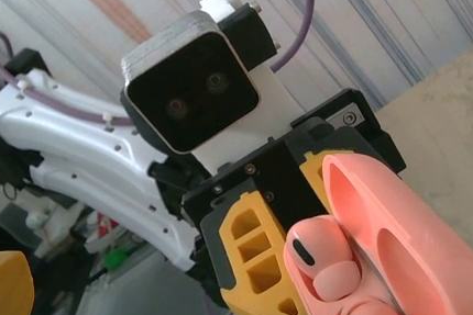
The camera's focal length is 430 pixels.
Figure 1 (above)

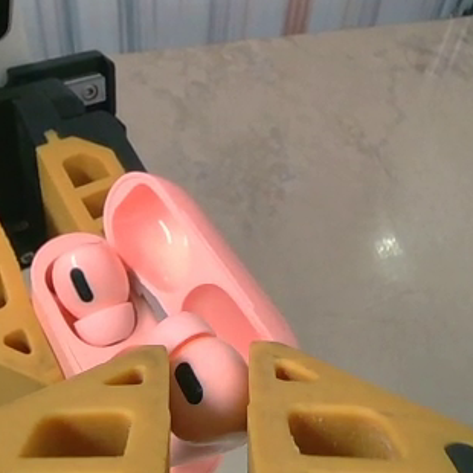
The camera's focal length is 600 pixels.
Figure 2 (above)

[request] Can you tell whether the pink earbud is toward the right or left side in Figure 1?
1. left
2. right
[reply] 2
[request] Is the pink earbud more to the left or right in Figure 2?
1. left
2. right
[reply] 1
